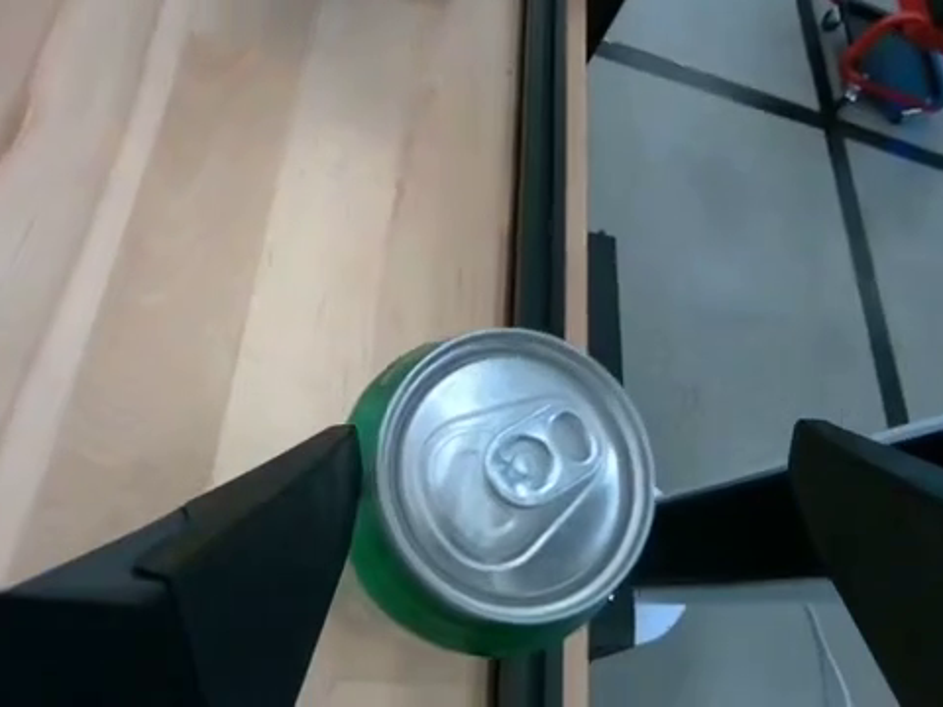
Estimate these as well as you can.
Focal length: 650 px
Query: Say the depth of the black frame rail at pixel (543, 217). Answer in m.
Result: 0.278
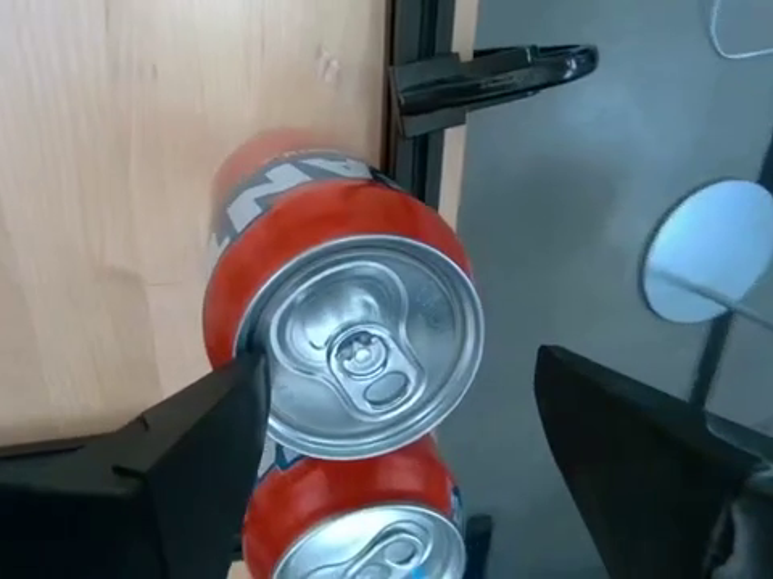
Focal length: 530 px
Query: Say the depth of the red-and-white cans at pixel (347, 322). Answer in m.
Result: 0.119
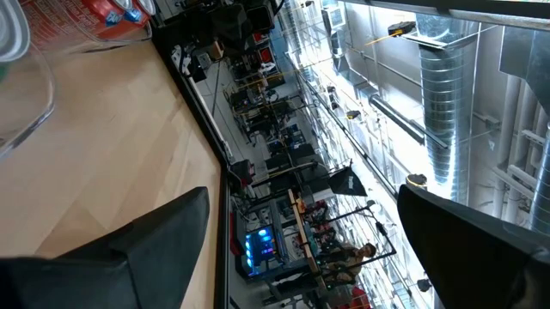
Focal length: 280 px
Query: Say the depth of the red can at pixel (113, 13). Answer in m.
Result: 0.224
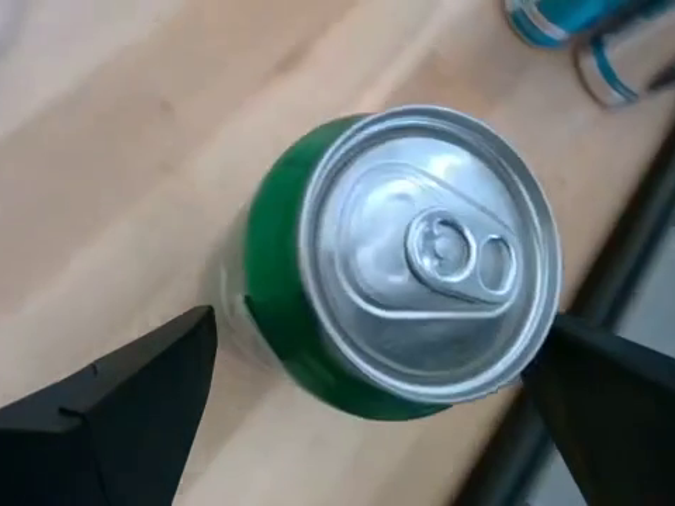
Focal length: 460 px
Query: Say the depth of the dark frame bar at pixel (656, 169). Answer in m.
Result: 0.285
